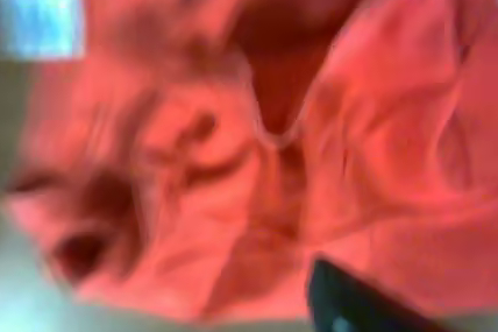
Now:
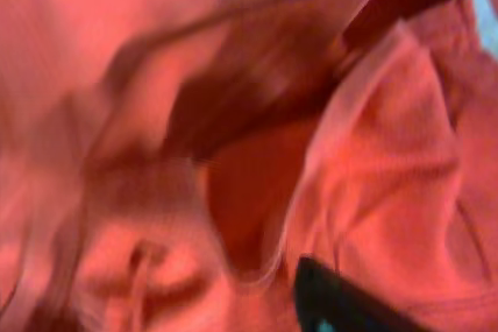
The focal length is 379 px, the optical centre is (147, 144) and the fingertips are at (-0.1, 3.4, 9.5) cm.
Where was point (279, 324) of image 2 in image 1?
[290, 202]
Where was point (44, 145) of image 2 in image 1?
[125, 39]
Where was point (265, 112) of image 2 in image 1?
[304, 31]
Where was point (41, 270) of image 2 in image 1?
[108, 138]
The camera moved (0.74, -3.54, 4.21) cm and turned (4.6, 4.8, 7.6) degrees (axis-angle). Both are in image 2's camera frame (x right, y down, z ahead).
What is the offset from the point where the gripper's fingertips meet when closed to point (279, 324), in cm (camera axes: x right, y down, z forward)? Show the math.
Same point in image 1: (290, 202)
Lens distortion: small
Corrected for the turn = (290, 202) rotated by (-4.6, -4.8, -7.6) degrees = (265, 214)
Shift in y = 214 - 324 = -110 px
Pixels from centre = 214 - 144 = 70 px
Depth = (focal length * move down - pixels from centre * move ahead) / shift = (379 * (-3.54) - 70 * 4.21) / (-110) = (-1341.66 - 294.7) / (-110) = -1636.36 / (-110) = 14.9 cm
Right of the camera = (x - centre x) * depth / focal length = (279 - 147) * 14.9 / 379 = 5.2 cm
Down from the camera = (y - centre y) * depth / focal length = (324 - 144) * 14.9 / 379 = 7.1 cm
Offset = (right, down, depth) - fingertips = (5.2, 7.1, 14.9) - (-0.1, 3.4, 9.5) = (5.3, 3.7, 5.4) cm
If I closed now, would that point be between the fingertips? no
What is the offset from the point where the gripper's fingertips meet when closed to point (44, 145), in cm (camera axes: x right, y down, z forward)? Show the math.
Same point in image 1: (125, 39)
Lens distortion: small
Corrected for the turn = (125, 39) rotated by (-4.6, -4.8, -7.6) degrees = (82, 76)
Shift in y = 76 - 145 = -69 px
Pixels from centre = 76 - 144 = -68 px
Depth = (focal length * move down - pixels from centre * move ahead) / shift = (379 * (-3.54) - (-68) * 4.21) / (-69) = (-1341.66 - (-286.28)) / (-69) = -1055.38 / (-69) = 15.3 cm
Right of the camera = (x - centre x) * depth / focal length = (44 - 147) * 15.3 / 379 = -4.2 cm
Down from the camera = (y - centre y) * depth / focal length = (145 - 144) * 15.3 / 379 = 0.0 cm
Offset = (right, down, depth) - fingertips = (-4.2, 0.0, 15.3) - (-0.1, 3.4, 9.5) = (-4.1, -3.4, 5.8) cm
If I closed now, would that point be between the fingertips? no
